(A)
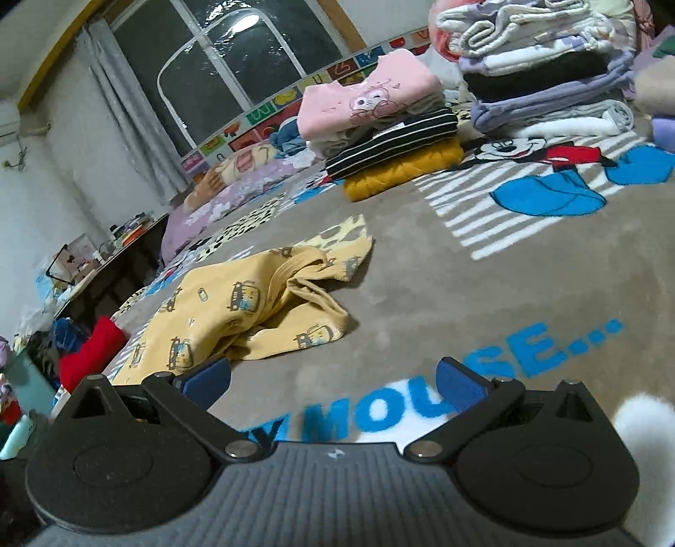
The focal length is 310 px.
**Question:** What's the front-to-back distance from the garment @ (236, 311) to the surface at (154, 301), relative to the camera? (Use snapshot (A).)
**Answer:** 0.47 meters.

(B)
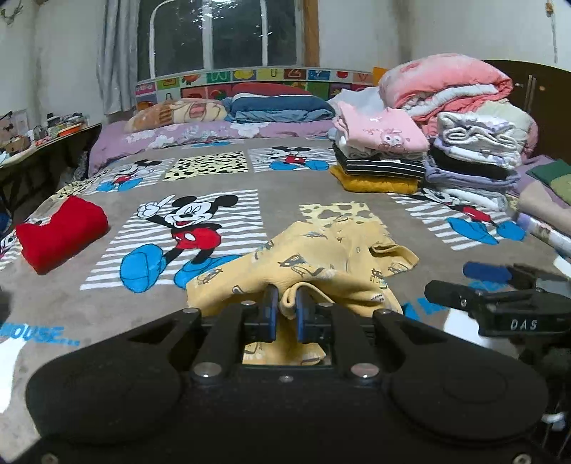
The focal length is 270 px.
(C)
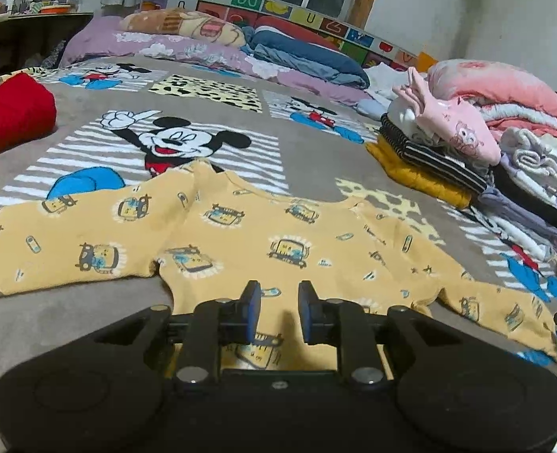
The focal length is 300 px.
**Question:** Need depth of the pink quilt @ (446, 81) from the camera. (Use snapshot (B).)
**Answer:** 0.80 meters.

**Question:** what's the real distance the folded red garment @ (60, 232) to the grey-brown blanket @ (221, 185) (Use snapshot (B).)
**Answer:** 0.40 meters.

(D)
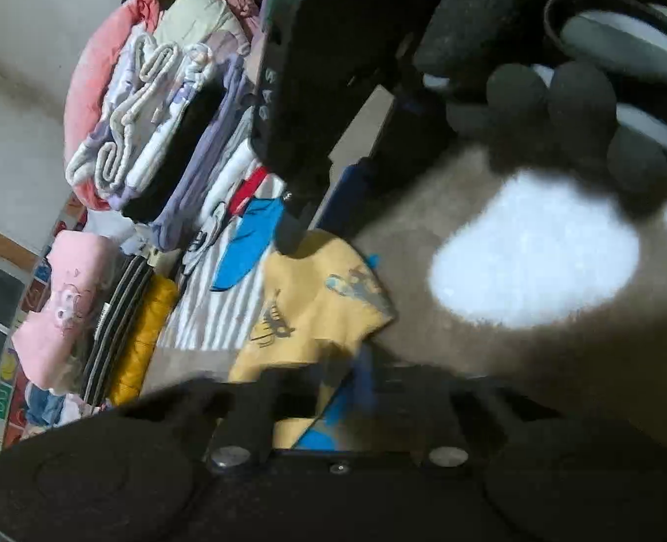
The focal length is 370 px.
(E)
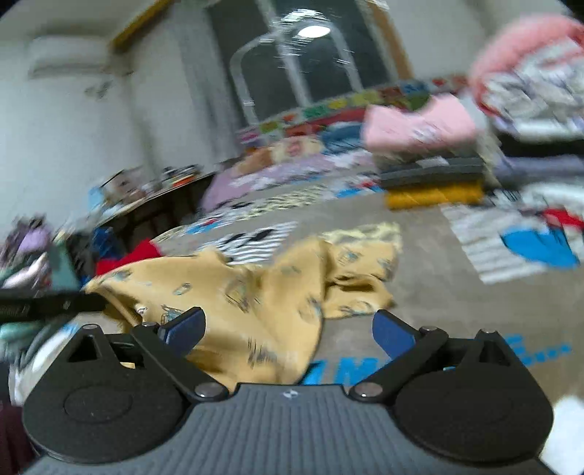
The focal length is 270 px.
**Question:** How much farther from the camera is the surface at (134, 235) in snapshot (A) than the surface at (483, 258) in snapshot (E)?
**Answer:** 1.33 meters.

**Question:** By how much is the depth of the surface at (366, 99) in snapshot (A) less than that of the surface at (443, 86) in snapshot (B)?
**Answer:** 0.45 meters.

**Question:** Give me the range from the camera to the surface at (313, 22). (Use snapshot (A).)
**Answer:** 1.30 meters.

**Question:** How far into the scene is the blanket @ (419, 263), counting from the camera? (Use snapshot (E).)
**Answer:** 0.29 meters.

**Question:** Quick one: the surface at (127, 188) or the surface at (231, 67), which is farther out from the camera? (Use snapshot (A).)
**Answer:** The surface at (127, 188).

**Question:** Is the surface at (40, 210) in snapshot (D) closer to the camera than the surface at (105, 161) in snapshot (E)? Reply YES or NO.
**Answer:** YES.

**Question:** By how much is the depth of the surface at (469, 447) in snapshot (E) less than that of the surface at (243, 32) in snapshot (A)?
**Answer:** 1.27 meters.

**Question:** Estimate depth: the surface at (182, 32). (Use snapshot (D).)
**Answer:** 0.64 meters.

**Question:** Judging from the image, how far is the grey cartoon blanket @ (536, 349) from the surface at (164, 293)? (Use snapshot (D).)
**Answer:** 0.44 meters.

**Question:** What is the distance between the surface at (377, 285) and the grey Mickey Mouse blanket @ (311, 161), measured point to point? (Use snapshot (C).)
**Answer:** 0.25 meters.

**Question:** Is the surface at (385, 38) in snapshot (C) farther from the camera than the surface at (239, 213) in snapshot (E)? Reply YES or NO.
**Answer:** YES.

